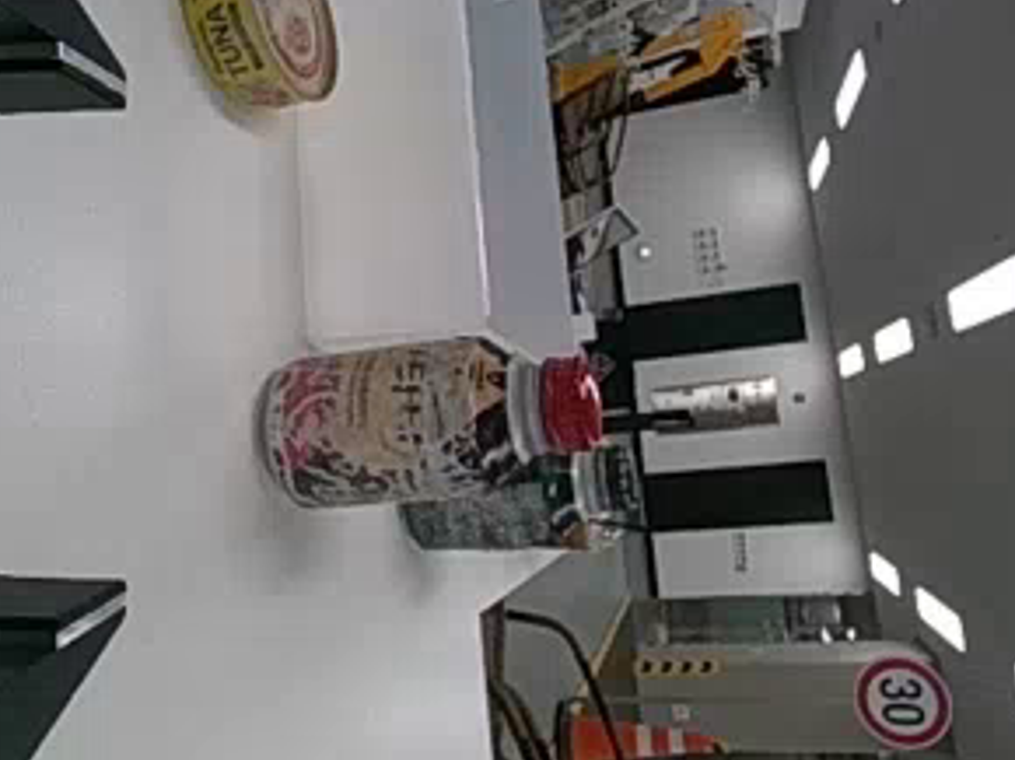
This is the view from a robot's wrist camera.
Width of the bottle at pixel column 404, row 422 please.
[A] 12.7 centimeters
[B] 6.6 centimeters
[B]
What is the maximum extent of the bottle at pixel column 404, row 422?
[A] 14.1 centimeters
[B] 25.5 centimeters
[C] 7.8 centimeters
[A]
